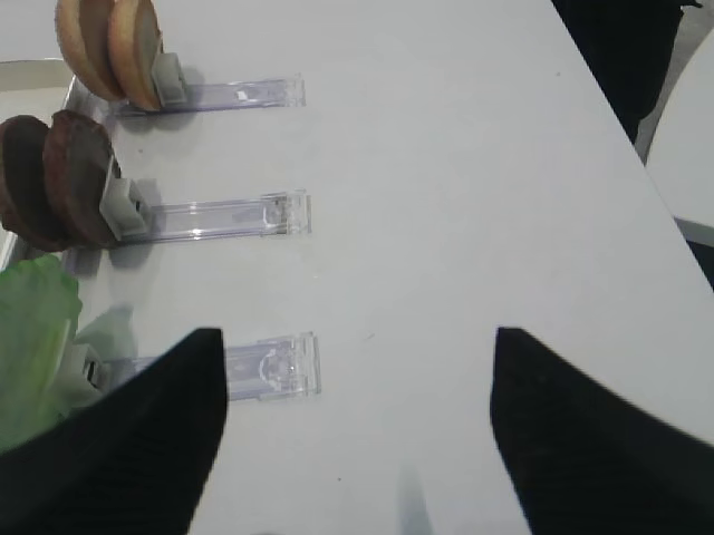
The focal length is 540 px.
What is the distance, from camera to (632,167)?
440 millimetres

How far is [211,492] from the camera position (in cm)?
29.8

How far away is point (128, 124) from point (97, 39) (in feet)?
0.263

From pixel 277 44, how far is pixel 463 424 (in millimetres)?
412

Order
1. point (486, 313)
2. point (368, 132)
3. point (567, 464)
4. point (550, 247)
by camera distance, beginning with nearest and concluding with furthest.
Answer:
point (567, 464)
point (486, 313)
point (550, 247)
point (368, 132)

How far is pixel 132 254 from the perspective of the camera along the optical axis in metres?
0.396

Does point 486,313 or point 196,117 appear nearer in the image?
point 486,313

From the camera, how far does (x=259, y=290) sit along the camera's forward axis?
0.376 metres

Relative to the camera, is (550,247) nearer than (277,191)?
Yes

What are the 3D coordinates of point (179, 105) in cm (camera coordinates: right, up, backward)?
(-16.2, 13.0, -48.9)

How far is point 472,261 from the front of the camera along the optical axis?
1.276 feet

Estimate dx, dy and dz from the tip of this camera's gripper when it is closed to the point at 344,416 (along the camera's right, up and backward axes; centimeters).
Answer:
(-0.9, -7.3, -19.9)

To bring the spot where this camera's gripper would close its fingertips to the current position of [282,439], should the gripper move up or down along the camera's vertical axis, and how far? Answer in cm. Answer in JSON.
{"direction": "down", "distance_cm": 8.4}

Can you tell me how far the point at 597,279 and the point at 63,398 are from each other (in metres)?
0.342

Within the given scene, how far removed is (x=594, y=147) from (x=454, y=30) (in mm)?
200

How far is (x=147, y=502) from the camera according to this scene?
3.19 inches

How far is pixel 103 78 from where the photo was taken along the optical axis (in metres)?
0.425

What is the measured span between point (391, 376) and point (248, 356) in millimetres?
91

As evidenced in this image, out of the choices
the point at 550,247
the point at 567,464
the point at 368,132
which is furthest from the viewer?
the point at 368,132

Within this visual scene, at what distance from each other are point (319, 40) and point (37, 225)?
331 mm

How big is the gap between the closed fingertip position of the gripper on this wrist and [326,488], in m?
0.205

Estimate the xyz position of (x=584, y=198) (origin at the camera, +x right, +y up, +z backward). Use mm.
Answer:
(173, 40, -422)

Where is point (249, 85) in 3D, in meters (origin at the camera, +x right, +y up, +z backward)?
(-0.103, 0.154, -0.510)

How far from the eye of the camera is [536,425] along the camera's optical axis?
0.097 metres

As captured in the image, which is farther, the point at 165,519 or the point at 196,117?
the point at 196,117

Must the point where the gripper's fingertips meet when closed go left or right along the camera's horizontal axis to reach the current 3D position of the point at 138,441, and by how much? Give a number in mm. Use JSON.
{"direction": "left", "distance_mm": 31}

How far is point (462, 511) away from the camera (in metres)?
0.291
